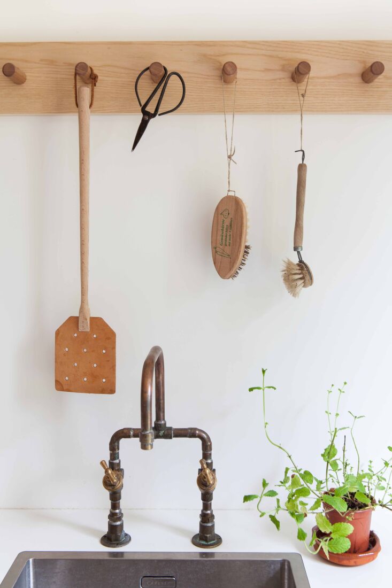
**I'd like to know the width of the black metal scissors at (x=144, y=106). (Unit: millimeters)**
61

**How much is the width of the wooden scrub brush at (x=230, y=213), in millimeters?**
45

**Between the two, the string hanger at (x=230, y=150) and the black metal scissors at (x=144, y=106), which is the larger?**
string hanger

